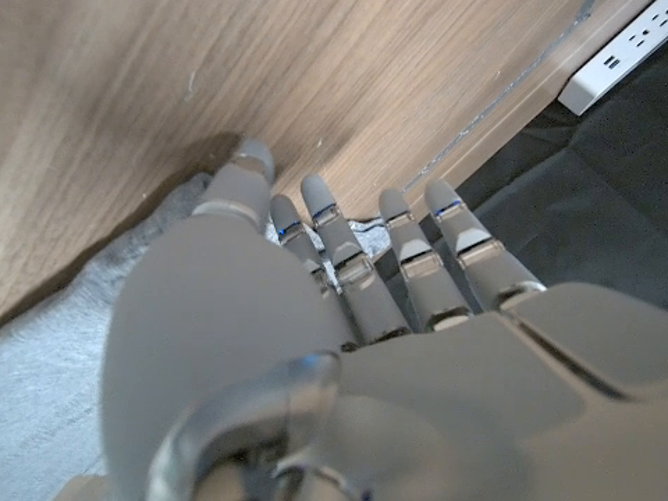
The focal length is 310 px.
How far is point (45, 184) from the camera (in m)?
0.11
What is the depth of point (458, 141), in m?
0.37
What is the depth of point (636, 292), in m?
0.48
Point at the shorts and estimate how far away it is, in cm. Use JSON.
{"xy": [11, 404], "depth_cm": 18.0}
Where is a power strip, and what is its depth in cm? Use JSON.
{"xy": [632, 50], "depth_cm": 43.9}
